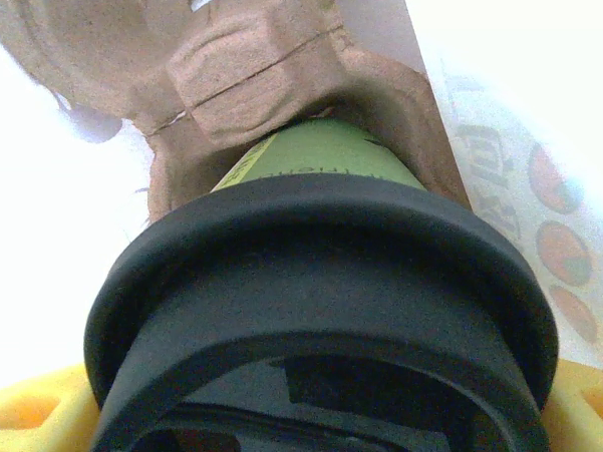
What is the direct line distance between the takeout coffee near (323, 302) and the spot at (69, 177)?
17.5 cm

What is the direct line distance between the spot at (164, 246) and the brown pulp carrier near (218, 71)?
8.0 cm

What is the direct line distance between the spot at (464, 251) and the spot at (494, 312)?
1.7 cm

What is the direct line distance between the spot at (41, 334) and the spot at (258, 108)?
18.5 cm

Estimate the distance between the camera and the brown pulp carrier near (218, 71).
12.4 cm

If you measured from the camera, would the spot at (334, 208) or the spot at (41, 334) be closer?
The spot at (334, 208)

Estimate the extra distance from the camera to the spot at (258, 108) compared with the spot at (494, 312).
5.8 cm

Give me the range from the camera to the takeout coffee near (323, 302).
5.5 cm

